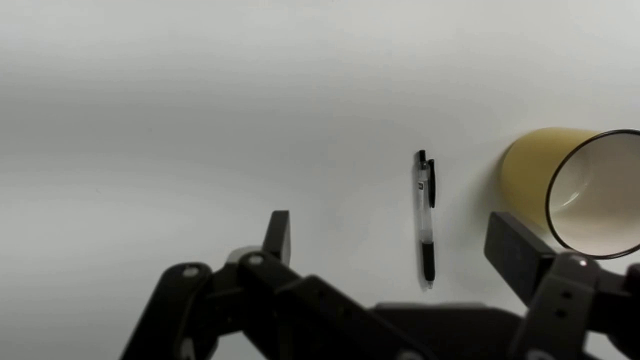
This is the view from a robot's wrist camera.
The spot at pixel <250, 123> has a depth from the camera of 33.1 centimeters.
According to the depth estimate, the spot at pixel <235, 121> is 33.1 centimeters from the camera.
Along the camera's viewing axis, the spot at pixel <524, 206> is 30.6 centimeters out.
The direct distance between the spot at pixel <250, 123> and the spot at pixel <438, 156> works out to 17.6 centimeters.
